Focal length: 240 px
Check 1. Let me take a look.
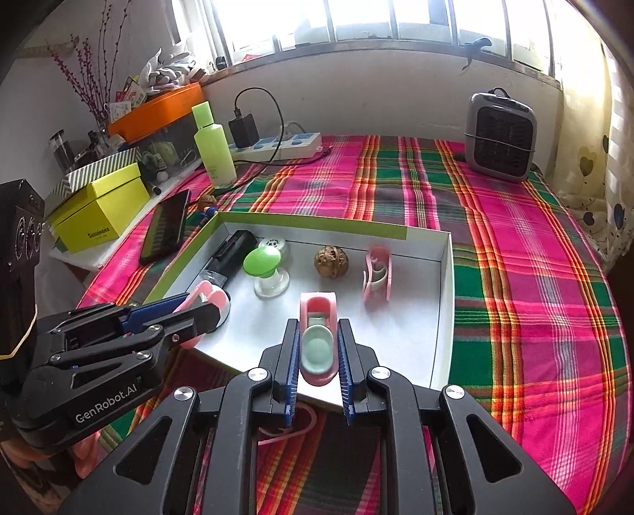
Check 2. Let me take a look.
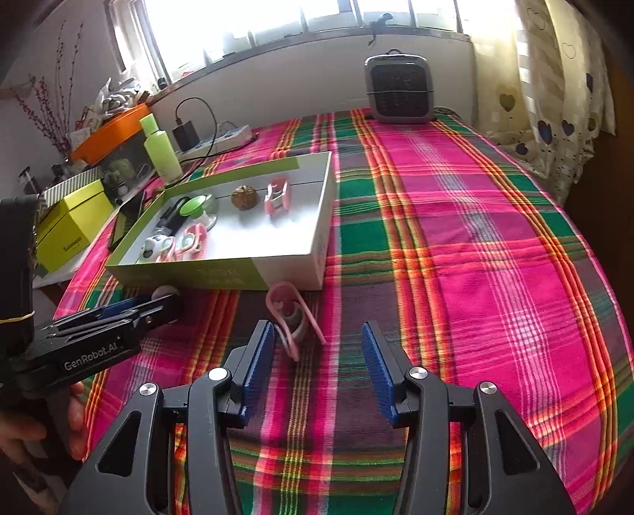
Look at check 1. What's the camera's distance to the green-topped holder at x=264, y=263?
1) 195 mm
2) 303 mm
1)
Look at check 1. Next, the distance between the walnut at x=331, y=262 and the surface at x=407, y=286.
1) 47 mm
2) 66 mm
2)
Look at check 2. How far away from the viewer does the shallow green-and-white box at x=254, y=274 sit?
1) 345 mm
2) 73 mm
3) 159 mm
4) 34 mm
3)
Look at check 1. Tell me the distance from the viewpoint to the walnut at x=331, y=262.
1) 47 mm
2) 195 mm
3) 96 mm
2)
